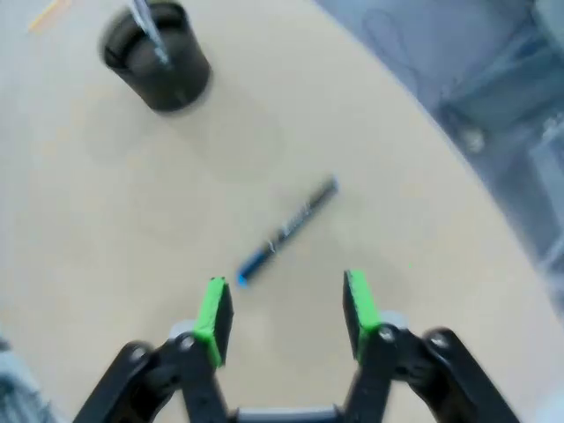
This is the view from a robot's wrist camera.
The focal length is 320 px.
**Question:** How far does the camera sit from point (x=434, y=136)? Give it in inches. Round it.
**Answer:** Looks like 12 inches.

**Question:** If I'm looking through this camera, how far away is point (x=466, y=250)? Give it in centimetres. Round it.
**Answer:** The camera is 30 centimetres from point (x=466, y=250).

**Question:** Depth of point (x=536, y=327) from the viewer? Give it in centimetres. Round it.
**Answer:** 29 centimetres from the camera.

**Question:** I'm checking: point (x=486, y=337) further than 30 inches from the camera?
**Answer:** No.

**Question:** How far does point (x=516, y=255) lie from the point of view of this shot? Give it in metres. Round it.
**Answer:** 0.29 metres, roughly.

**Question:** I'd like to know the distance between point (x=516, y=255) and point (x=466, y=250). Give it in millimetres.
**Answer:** 75 millimetres

